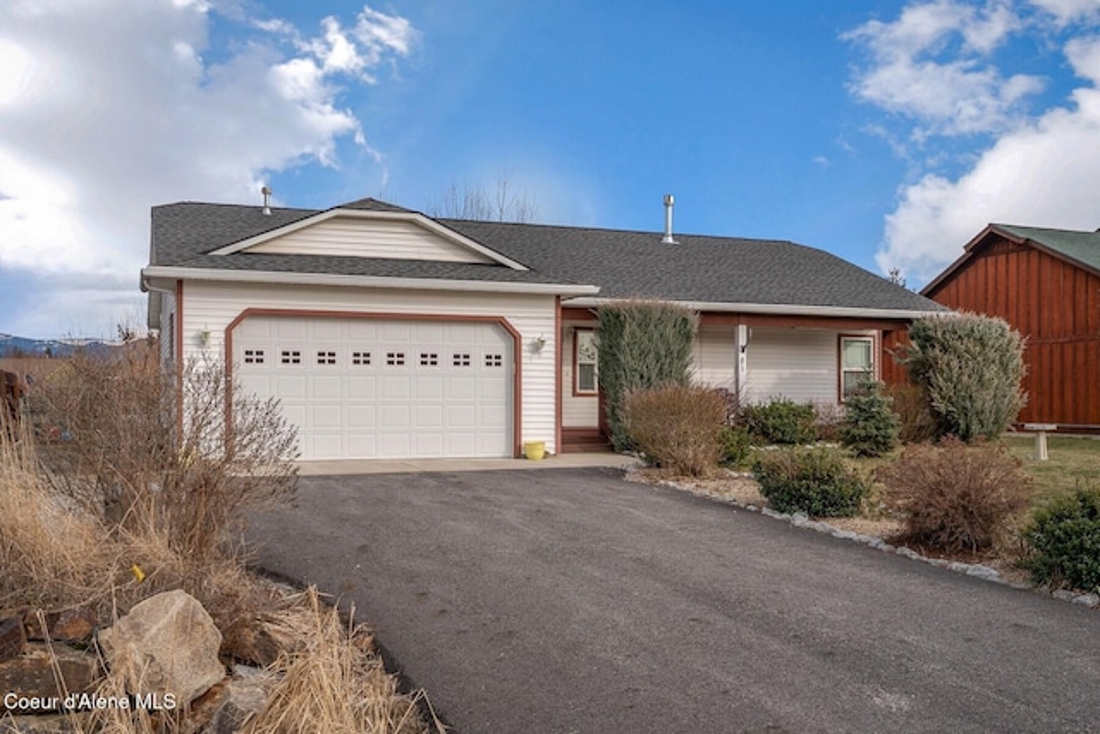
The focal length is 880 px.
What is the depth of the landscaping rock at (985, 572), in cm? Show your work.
Edges: (967, 568), (1000, 577)
Real size ≈ 27.9 cm
Size in the image = √((1000 − 967)² + (577 − 568)²) = 34 px
Depth = focal length × real size / size in the image = 880 × 27.9 / 34 = 722.1 cm
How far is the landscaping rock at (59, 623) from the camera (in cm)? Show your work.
Edges: (23, 626), (97, 624)
Real size ≈ 37.4 cm
Size in the image = √((97 − 23)² + (626 − 624)²) = 74 px
Depth = focal length × real size / size in the image = 880 × 37.4 / 74 = 444.8 cm
